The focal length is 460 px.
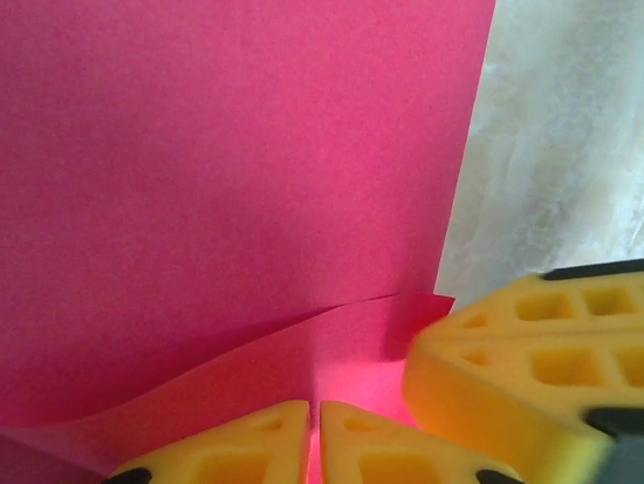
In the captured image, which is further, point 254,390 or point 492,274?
point 492,274

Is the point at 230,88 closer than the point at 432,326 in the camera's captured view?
Yes

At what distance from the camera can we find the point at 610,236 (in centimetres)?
19.4

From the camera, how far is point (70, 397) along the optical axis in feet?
0.196

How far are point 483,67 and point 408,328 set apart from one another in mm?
58

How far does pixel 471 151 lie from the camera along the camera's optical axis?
105 millimetres

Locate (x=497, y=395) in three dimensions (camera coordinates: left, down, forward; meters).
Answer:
(-0.028, 0.024, 0.073)

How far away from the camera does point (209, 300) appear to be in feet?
0.230

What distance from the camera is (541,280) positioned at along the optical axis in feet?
0.327

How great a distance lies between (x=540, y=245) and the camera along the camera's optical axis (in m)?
0.147

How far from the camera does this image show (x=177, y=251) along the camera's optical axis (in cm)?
6.4

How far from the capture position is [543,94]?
11.9cm

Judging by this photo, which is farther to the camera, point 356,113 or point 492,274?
point 492,274

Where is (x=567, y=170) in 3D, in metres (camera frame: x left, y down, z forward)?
(-0.076, -0.022, 0.144)

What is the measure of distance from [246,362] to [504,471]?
0.042 meters

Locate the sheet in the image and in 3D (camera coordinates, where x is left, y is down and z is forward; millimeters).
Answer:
(213, 144), at (15, -13, 62)

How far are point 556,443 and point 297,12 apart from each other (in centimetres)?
6.9
